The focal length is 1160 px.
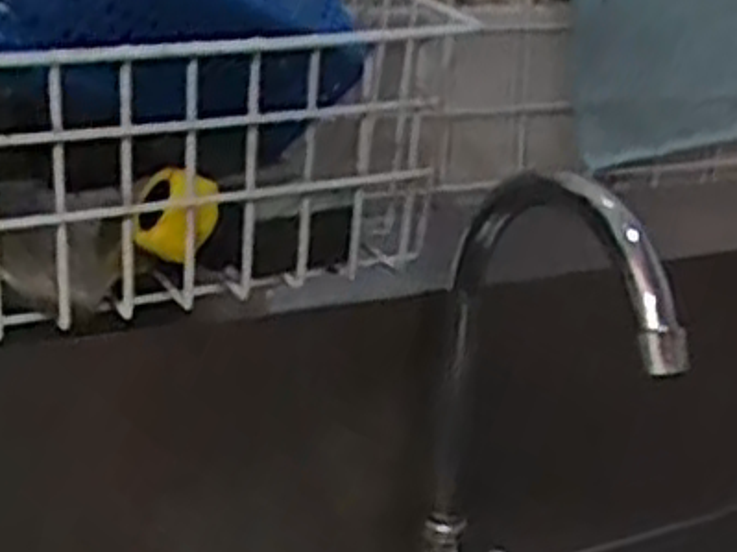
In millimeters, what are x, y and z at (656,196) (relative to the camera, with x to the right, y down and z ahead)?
(186, -51, 745)

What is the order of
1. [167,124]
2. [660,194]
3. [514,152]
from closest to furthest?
1. [167,124]
2. [514,152]
3. [660,194]

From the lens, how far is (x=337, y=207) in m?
0.441

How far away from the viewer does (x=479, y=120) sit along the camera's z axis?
25.67 inches

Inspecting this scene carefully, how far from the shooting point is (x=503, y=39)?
0.635 m

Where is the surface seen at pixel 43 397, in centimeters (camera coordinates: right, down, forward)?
(-17.0, 6.4, 60.5)

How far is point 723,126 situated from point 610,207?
0.289 m

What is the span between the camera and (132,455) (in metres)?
0.620

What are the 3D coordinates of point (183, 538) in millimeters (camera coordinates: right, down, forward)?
(-101, 144, 631)

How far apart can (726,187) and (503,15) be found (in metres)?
0.224

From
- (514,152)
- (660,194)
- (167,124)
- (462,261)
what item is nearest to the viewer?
(167,124)

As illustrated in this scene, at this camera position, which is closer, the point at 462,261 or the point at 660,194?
the point at 462,261

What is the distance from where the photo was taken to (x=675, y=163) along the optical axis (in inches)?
29.16

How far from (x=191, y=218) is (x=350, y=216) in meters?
0.068

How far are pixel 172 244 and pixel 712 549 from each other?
0.506 m

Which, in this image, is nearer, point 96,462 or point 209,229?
point 209,229

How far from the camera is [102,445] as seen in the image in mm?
616

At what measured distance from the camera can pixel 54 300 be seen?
393 millimetres

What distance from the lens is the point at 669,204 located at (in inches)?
29.27

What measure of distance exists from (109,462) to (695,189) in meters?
0.412

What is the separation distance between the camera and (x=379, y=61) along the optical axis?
1.572 feet

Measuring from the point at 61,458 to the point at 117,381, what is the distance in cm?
5.2

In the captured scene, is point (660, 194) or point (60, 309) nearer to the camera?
point (60, 309)
